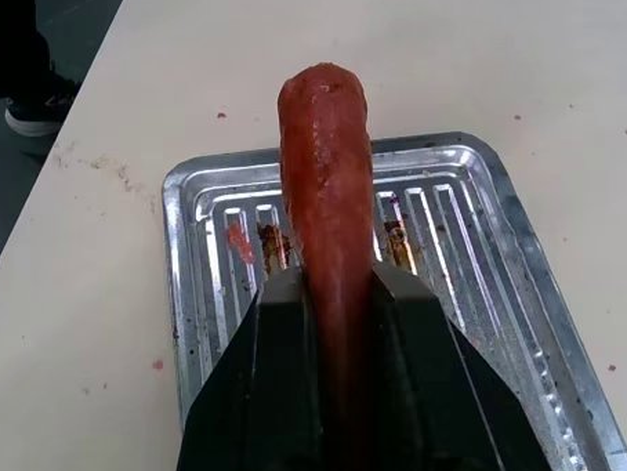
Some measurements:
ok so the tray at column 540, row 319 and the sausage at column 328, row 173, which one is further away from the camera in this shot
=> the tray
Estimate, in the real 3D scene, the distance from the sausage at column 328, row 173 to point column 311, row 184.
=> approximately 0.3 centimetres
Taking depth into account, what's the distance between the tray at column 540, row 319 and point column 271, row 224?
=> approximately 10.8 centimetres
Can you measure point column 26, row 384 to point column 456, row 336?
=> approximately 17.4 centimetres
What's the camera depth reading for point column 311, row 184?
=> approximately 8.9 centimetres
